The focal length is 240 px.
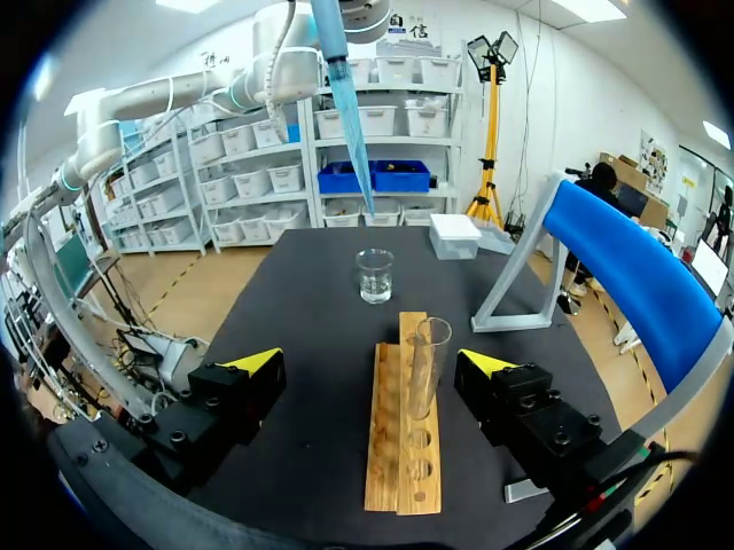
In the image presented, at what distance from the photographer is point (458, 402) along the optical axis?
27.2 cm

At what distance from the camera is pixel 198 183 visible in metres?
1.739

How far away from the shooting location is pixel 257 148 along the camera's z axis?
173.4 centimetres

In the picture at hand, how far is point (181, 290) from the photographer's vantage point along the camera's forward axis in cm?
169.4

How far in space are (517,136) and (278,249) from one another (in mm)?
2386

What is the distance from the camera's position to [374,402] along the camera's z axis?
0.271m

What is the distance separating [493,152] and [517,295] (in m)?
1.536

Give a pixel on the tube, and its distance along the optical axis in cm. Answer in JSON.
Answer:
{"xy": [427, 364], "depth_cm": 14.7}

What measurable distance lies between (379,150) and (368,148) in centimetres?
10.1

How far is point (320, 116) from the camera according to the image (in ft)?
4.954

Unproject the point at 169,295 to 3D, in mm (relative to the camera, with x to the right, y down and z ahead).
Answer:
(-1858, 250, 1633)

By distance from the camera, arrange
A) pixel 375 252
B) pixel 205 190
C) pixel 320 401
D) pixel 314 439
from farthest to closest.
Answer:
1. pixel 205 190
2. pixel 375 252
3. pixel 320 401
4. pixel 314 439

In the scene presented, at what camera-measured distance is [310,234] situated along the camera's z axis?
704 millimetres

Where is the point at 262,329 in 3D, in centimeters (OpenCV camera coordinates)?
(-19.8, 11.1, 39.5)

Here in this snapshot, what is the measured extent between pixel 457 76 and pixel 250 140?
171.3 centimetres

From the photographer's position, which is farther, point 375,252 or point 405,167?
point 405,167

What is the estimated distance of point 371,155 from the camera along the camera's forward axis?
2149mm

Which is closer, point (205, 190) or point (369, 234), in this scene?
point (369, 234)
